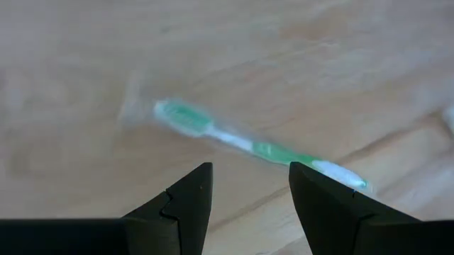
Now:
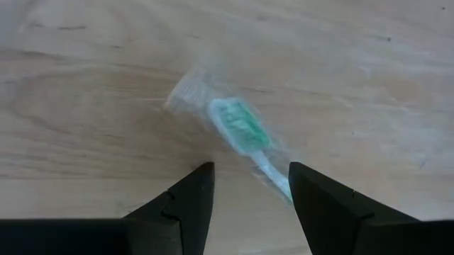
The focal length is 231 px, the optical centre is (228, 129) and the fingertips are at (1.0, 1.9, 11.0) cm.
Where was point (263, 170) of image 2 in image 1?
[222, 140]
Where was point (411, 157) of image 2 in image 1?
[350, 80]
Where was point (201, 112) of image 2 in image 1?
[151, 118]
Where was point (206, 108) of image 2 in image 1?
[153, 113]
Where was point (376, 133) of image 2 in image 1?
[308, 74]
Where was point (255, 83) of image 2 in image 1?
[187, 79]
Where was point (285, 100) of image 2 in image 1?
[217, 81]
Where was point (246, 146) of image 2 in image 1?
[198, 128]
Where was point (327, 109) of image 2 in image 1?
[256, 73]
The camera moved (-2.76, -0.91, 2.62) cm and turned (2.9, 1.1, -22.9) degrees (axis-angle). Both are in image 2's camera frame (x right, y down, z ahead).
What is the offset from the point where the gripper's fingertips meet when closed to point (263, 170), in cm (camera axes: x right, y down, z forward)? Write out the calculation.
In image 1: (222, 140)
Lens distortion: small
Corrected for the turn = (222, 140) rotated by (-2.9, -1.1, 22.9) degrees = (212, 147)
Shift in x = 212 - 263 = -51 px
Pixels from centre = 212 - 228 = -16 px
Depth = (focal length * move right - pixels from centre * move ahead) / shift = (231 * (-2.76) - (-16) * 2.62) / (-51) = (-637.56 - (-41.92)) / (-51) = -595.64 / (-51) = 11.7 cm
Right of the camera = (x - centre x) * depth / focal length = (263 - 228) * 11.7 / 231 = 1.8 cm
Down from the camera = (y - centre y) * depth / focal length = (170 - 129) * 11.7 / 231 = 2.1 cm
From the fingertips = (right, down, depth) - fingertips = (1.8, 2.1, 11.7) - (1.0, 1.9, 11.0) = (0.8, 0.2, 0.7) cm
Between the fingers? maybe
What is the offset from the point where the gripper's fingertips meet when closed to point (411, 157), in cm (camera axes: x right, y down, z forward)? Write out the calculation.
In image 1: (350, 80)
Lens distortion: small
Corrected for the turn = (350, 80) rotated by (-2.9, -1.1, 22.9) degrees = (351, 142)
Shift in x = 351 - 411 = -60 px
Pixels from centre = 351 - 228 = 123 px
Depth = (focal length * move right - pixels from centre * move ahead) / shift = (231 * (-2.76) - 123 * 2.62) / (-60) = (-637.56 - 322.26) / (-60) = -959.82 / (-60) = 16.0 cm
Right of the camera ~ 12.9 cm
Down from the camera ~ 2.0 cm
From the fingertips = (right, down, depth) - fingertips = (12.9, 2.0, 16.0) - (1.0, 1.9, 11.0) = (11.9, 0.1, 5.0) cm
Between the fingers? no
